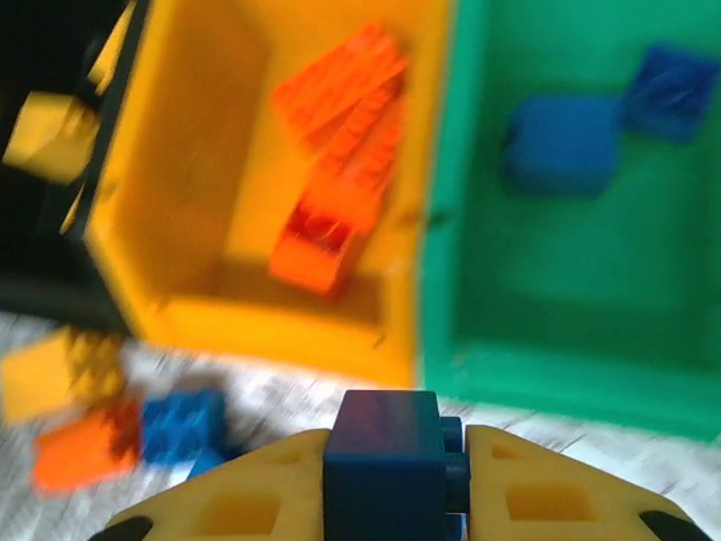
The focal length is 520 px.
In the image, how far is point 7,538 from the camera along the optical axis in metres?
0.269

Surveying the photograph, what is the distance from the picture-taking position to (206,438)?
9.11 inches

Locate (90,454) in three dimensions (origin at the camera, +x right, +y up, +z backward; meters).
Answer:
(-0.117, -0.080, -0.233)

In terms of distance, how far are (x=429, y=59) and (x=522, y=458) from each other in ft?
0.455

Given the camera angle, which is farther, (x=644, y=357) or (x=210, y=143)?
(x=210, y=143)

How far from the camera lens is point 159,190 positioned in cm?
21.2

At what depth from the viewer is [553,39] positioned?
233 millimetres

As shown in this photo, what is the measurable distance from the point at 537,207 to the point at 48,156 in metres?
0.250

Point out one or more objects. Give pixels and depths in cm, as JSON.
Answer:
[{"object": "blue brick", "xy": [383, 457], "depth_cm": 7.3}]

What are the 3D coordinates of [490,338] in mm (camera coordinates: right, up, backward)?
(56, -29, -222)

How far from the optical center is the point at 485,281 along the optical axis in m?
0.227

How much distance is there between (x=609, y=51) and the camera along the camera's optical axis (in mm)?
231

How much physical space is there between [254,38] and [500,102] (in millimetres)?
127

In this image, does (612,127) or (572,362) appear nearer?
(572,362)

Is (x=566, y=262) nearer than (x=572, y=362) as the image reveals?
No

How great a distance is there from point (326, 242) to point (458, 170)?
3.32 inches

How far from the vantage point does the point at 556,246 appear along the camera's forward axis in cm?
22.3

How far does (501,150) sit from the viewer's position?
236mm
